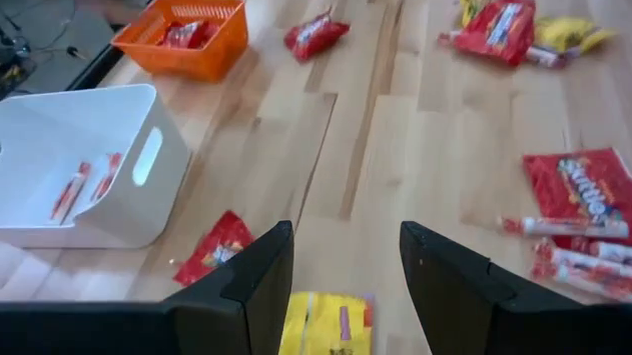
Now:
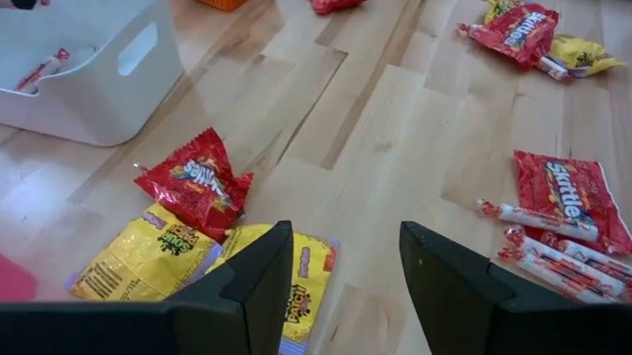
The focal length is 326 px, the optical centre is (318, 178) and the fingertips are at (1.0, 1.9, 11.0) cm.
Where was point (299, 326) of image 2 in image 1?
out of view
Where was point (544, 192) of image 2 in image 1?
[563, 194]
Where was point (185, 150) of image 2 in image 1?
[211, 237]
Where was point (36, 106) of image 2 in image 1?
[74, 233]
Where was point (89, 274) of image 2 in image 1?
out of view
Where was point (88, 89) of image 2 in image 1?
[114, 210]
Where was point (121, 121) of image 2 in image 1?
[147, 222]
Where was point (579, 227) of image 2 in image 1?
[607, 226]
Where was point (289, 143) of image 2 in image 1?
[304, 202]
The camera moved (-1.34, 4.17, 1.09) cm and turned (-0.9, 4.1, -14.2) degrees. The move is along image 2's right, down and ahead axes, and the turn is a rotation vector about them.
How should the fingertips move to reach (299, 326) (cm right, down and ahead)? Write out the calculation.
In image 1: out of view, so can't triangulate
Estimated depth ≈ 19.7 cm
Right of the camera = (x − centre x) × depth ÷ focal length = (299 − 318) × 19.7 ÷ 326 = -1.1 cm
Down from the camera = (y − centre y) × depth ÷ focal length = (326 − 178) × 19.7 ÷ 326 = 8.9 cm
From the fingertips = (right, down, depth) − fingertips = (-1.1, 8.9, 19.7) − (1.0, 1.9, 11.0) = (-2.1, 7.0, 8.7) cm
Is that point where the fingertips would close? no
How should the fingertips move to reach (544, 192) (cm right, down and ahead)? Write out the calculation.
In image 1: (563, 194)
Lens distortion: small
Corrected for the turn = (563, 194) rotated by (0.9, -4.1, 14.2) degrees = (518, 242)
Shift in y = 242 − 192 = 50 px
Pixels from centre = 242 − 178 = 64 px
Depth = (focal length × move down − pixels from centre × move ahead) ÷ shift = (326 × 4.17 − 64 × 1.09) ÷ 50 = (1359.42 − 69.76) ÷ 50 = 1289.66 ÷ 50 = 25.8 cm
Right of the camera ≈ 18.1 cm
Down from the camera ≈ 1.2 cm
From the fingertips = (right, down, depth) − fingertips = (18.1, 1.2, 25.8) − (1.0, 1.9, 11.0) = (17.1, -0.7, 14.8) cm
Is that point where the fingertips would close? no
